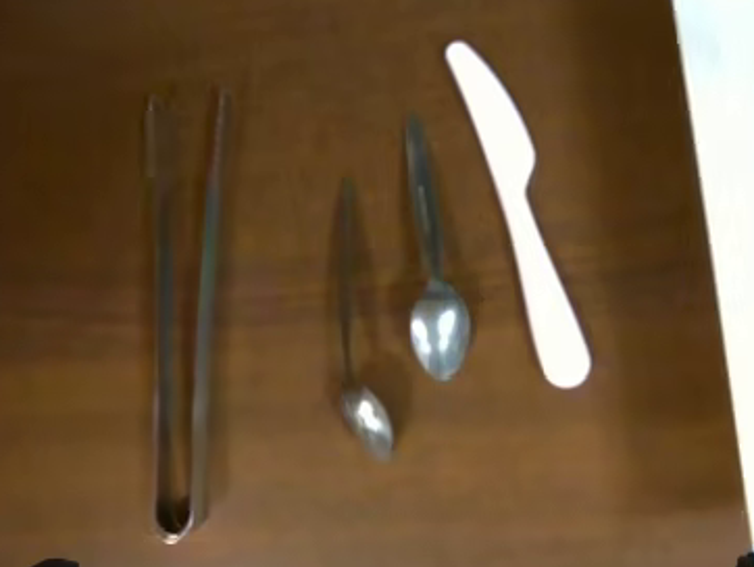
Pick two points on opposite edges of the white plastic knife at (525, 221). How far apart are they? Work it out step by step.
Actual size ~ 16.7 cm
Opposite edges: (474, 51), (575, 384)
Apparent size = sqrt((575 - 474)**2 + (384 - 51)**2) = 348 px
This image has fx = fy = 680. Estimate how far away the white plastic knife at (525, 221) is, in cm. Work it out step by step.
Depth = focal length * actual size / apparent size = 680 * 16.7 / 348 = 32.6 cm
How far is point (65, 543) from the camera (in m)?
0.352
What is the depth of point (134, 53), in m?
0.367
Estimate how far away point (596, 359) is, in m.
0.311
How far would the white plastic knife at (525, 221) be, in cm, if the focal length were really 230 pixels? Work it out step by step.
Depth = focal length * actual size / apparent size = 230 * 16.7 / 348 = 11.0 cm
